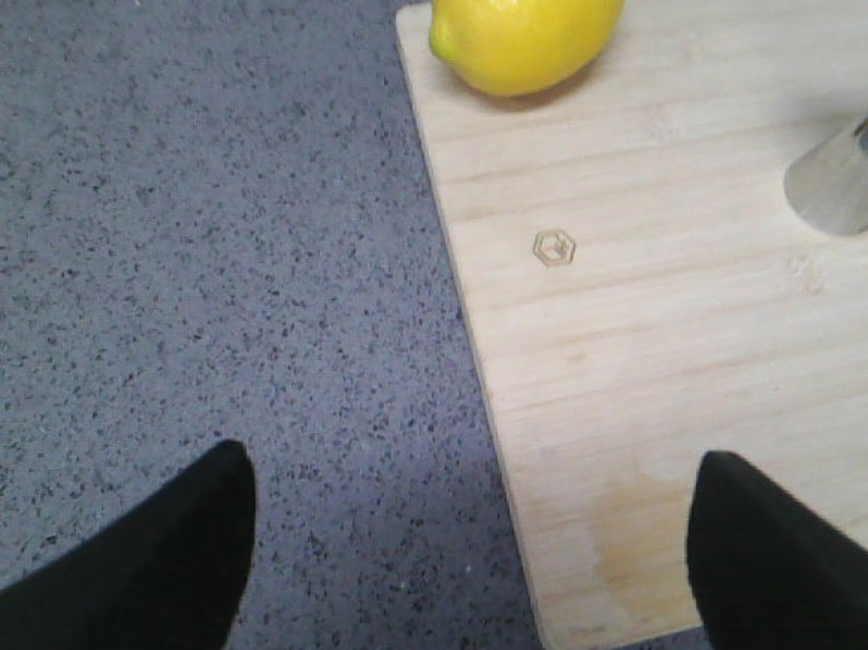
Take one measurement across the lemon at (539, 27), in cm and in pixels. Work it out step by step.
True size ≈ 7.4 cm
Opposite edges: (431, 27), (614, 27)
Apparent size = 614 − 431 = 183 px
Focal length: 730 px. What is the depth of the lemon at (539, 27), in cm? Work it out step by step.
Depth = focal length × true size / apparent size = 730 × 7.4 / 183 = 29.5 cm
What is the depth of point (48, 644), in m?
0.063
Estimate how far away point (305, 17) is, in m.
0.365
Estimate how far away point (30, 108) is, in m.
0.331
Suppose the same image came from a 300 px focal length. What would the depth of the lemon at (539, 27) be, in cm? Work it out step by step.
Depth = focal length × true size / apparent size = 300 × 7.4 / 183 = 12.1 cm
